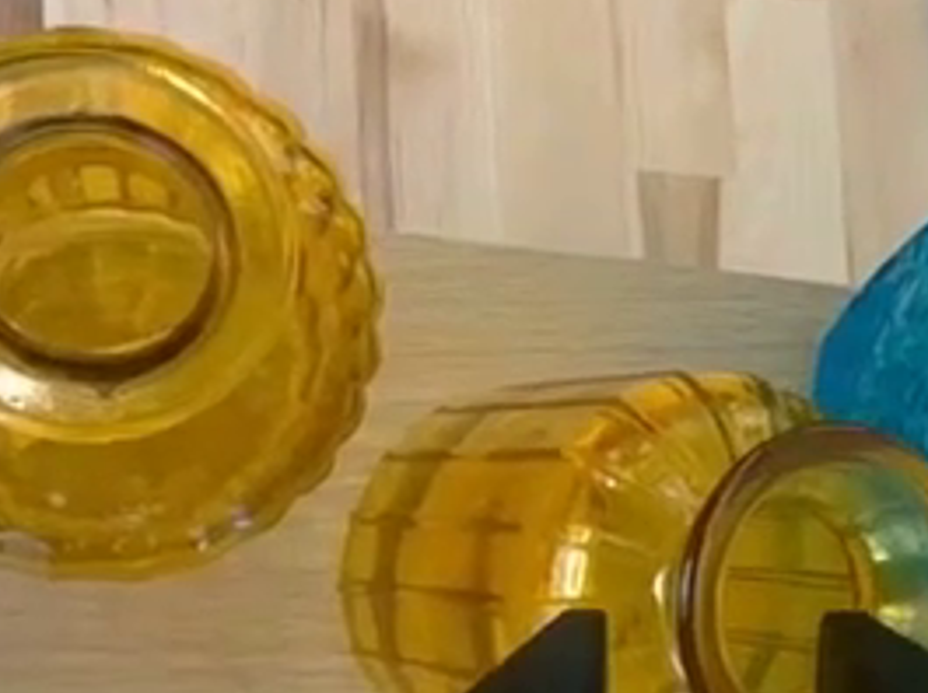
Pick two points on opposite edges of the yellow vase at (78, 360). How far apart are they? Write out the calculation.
Physical size ~ 5.3 cm
Edges: (78, 29), (78, 572)
Size in pixels = 572 - 29 = 543 px
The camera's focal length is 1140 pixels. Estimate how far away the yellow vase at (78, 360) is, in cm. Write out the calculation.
Distance from the camera = focal length * physical size / size in pixels = 1140 * 5.3 / 543 = 11.1 cm
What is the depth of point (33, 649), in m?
0.183
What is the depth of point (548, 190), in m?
0.376
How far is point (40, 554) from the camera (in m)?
0.116
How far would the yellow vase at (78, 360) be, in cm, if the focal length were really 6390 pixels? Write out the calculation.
Distance from the camera = focal length * physical size / size in pixels = 6390 * 5.3 / 543 = 62.4 cm
